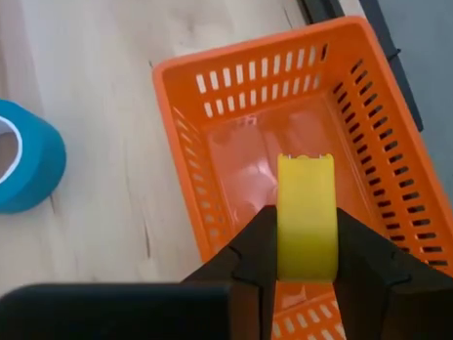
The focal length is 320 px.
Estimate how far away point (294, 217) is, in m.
0.09
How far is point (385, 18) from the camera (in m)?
1.25
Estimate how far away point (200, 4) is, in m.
0.22
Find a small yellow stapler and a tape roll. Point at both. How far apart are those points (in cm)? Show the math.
Small yellow stapler: at (308, 218), depth ≈ 8.8 cm
Tape roll: at (4, 155), depth ≈ 18.9 cm
Gap in the image plane ≈ 17.2 cm
Depth gap = 18.9 − 8.8 = 10.1 cm
Straight-line distance = √(gap in the image plane² + depth gap²) = √(17.2² + 10.1²) = 19.9 cm
